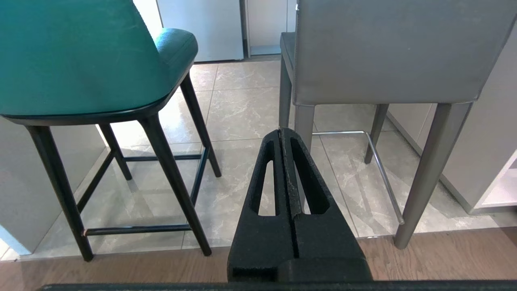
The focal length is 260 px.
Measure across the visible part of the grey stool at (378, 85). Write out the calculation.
Actual size ≈ 58.1 cm
Endpoints: (281, 37), (463, 127)
Size in pixels = √((463 - 281)² + (127 - 37)²) = 203 px
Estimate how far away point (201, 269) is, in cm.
86.0
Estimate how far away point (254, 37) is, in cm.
234.5
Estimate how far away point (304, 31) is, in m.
0.482
